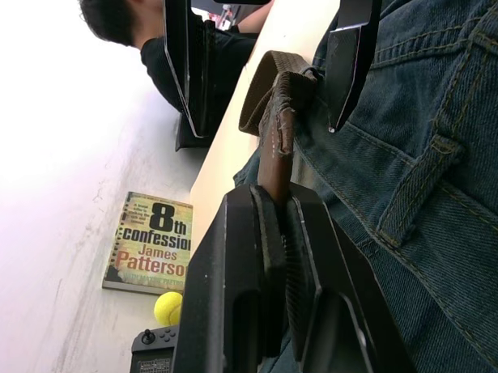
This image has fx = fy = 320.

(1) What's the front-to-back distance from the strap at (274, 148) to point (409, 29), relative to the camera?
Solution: 4.5 inches
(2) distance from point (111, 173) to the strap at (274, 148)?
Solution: 32.4 inches
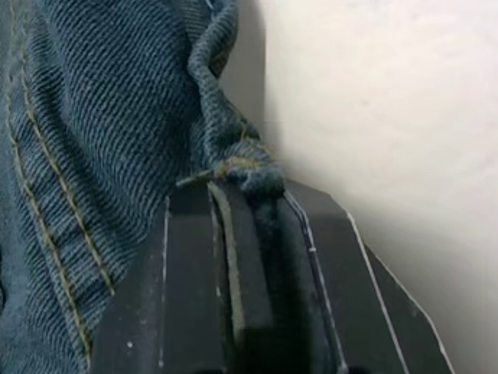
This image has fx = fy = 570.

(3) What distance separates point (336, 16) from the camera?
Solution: 3.9 inches
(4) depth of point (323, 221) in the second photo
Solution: 2.9 inches
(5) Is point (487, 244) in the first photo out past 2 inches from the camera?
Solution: Yes
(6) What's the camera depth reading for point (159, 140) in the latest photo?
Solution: 3.7 inches
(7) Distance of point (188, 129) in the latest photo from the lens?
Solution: 3.7 inches
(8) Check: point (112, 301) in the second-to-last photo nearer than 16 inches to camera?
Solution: No
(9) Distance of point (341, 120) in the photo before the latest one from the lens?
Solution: 5.7 inches
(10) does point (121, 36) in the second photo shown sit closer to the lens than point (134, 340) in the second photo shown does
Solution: No
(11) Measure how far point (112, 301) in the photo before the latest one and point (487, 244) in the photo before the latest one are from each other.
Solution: 24.5 inches
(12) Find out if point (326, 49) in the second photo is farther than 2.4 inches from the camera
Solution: Yes
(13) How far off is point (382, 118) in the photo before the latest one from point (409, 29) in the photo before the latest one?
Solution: 2.2 inches
